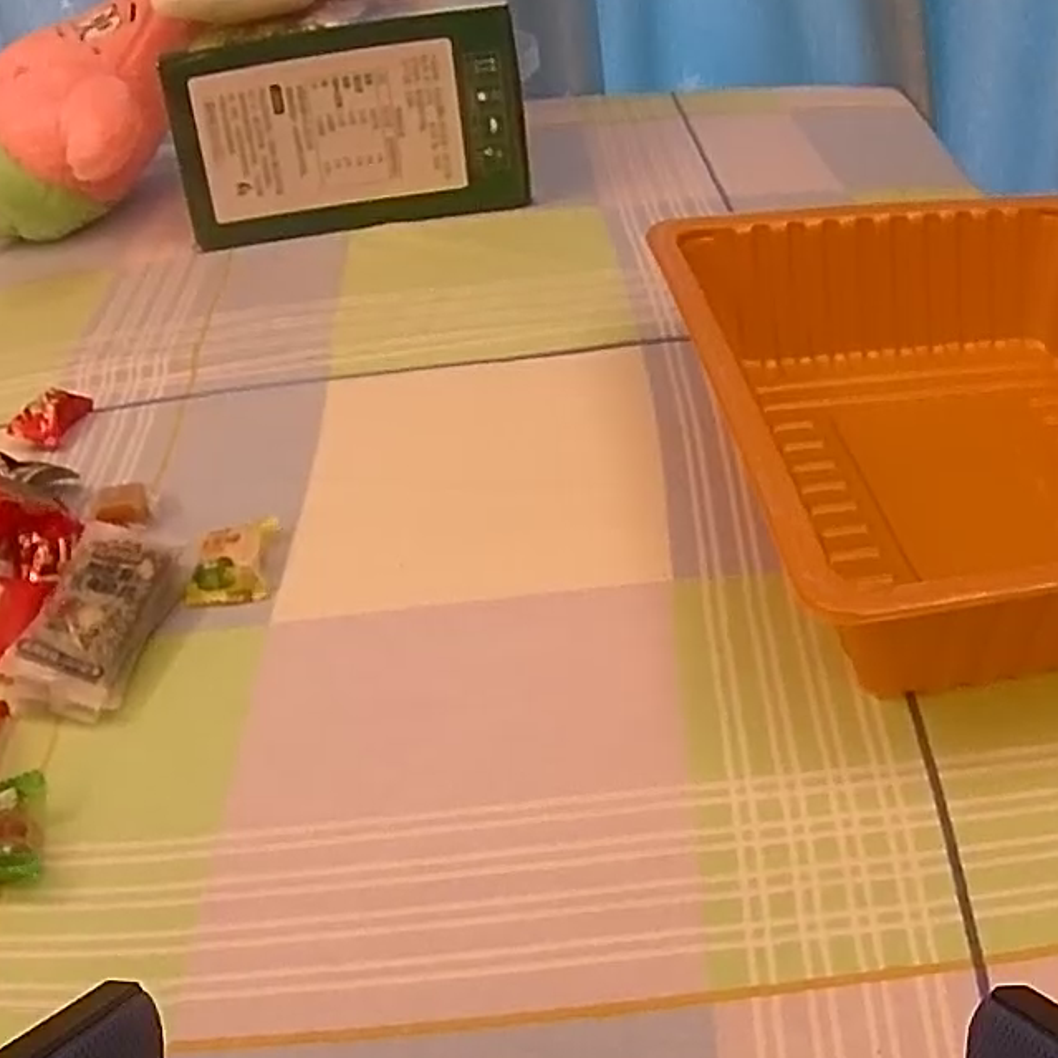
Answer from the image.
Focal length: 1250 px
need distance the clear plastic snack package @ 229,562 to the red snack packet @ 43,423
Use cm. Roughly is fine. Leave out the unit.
17
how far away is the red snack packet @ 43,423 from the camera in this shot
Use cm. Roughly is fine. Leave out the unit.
55
